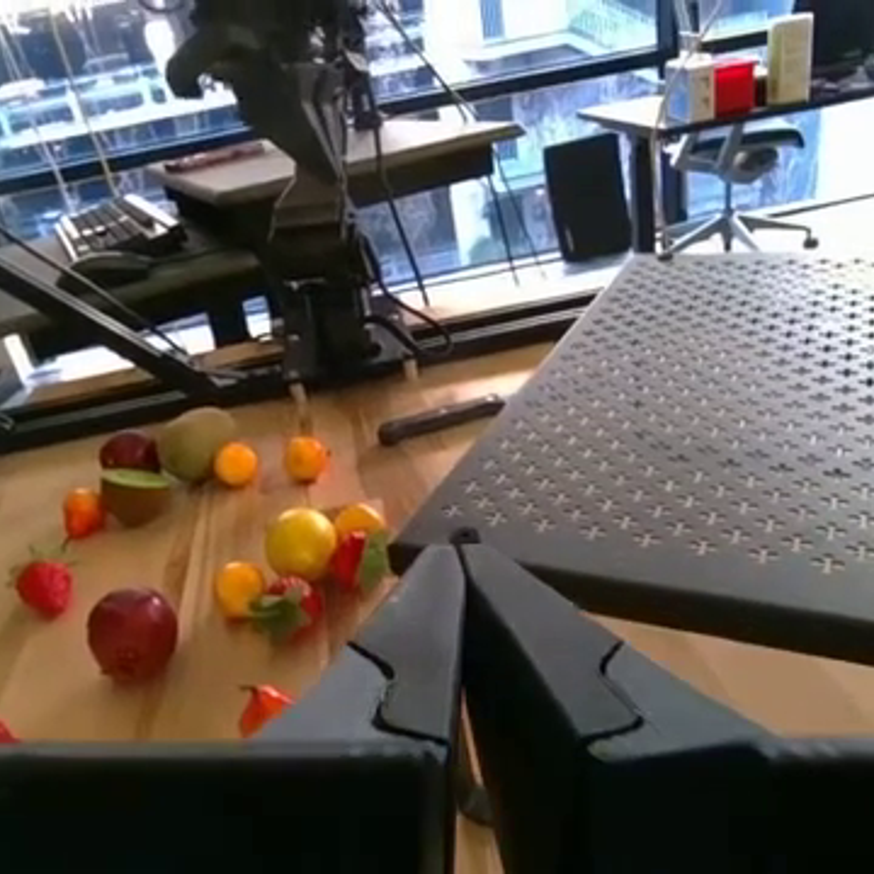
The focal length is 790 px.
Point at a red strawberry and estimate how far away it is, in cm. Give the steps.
Location: (290, 608)
Endpoints: (265, 633), (309, 588)
Size in pixels = √((309 − 265)² + (633 − 588)²) = 63 px
True size ≈ 3.4 cm
Distance from the camera = focal length × true size / size in pixels = 790 × 3.4 / 63 = 42.6 cm
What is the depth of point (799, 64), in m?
2.31
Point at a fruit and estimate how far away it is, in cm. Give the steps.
Location: (132, 622)
Endpoints: (132, 591), (132, 680)
Size in pixels = 680 − 591 = 89 px
True size ≈ 4.6 cm
Distance from the camera = focal length × true size / size in pixels = 790 × 4.6 / 89 = 40.8 cm
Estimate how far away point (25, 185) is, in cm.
346.8
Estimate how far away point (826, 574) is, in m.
0.20
